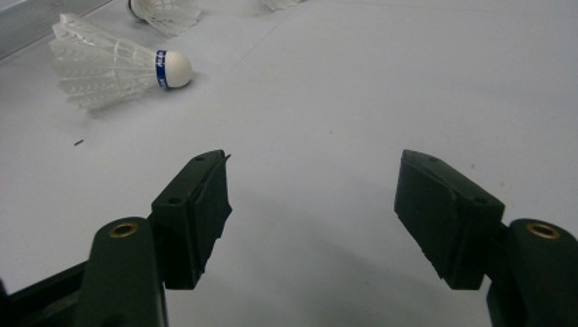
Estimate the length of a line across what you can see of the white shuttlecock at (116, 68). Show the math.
Physical size ~ 5.0 cm
Edges: (102, 107), (127, 39)
Size in pixels = sqrt((127 - 102)**2 + (107 - 39)**2) = 72 px
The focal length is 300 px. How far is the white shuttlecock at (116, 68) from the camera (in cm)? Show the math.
Distance from the camera = focal length * physical size / size in pixels = 300 * 5.0 / 72 = 20.8 cm
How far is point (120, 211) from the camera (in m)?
0.152
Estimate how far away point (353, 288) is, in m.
0.115
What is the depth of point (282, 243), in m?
0.131
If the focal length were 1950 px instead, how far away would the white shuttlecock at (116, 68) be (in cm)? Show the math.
Distance from the camera = focal length * physical size / size in pixels = 1950 * 5.0 / 72 = 135.4 cm
